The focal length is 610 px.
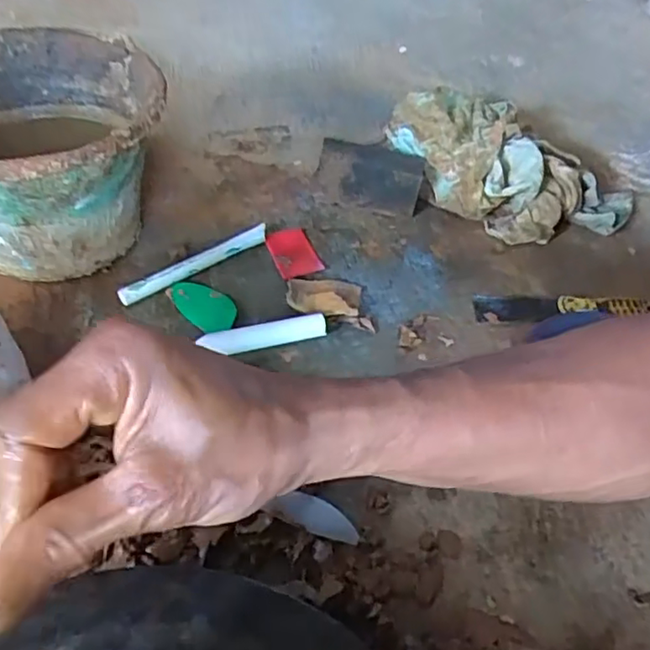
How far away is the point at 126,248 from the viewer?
642 millimetres

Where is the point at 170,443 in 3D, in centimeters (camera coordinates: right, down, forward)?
(-5.4, 4.1, 21.3)

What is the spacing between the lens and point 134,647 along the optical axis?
315mm

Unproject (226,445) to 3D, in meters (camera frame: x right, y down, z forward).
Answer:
(-0.035, 0.043, 0.219)

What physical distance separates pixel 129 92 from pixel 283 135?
235mm

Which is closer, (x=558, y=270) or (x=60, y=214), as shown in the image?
(x=60, y=214)

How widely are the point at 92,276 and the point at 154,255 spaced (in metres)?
0.065

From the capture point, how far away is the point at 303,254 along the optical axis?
25.59 inches

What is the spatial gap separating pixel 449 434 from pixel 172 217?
52.0 centimetres

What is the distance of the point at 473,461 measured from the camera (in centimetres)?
26.6

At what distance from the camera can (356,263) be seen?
2.127 ft

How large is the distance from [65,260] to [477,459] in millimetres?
468

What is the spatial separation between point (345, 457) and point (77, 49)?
22.37 inches

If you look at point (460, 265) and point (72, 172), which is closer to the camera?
point (72, 172)

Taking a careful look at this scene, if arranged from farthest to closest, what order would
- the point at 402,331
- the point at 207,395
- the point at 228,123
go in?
the point at 228,123
the point at 402,331
the point at 207,395

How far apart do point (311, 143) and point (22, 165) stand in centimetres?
40.8

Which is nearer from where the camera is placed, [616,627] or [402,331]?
[616,627]

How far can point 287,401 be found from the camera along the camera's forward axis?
244mm

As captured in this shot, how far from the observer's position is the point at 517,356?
0.292 m

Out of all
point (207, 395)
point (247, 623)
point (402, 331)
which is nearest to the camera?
point (207, 395)

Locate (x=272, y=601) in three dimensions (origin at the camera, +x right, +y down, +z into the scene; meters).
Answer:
(-0.029, 0.152, 0.336)

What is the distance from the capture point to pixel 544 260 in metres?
0.665

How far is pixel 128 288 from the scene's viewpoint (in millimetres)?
585
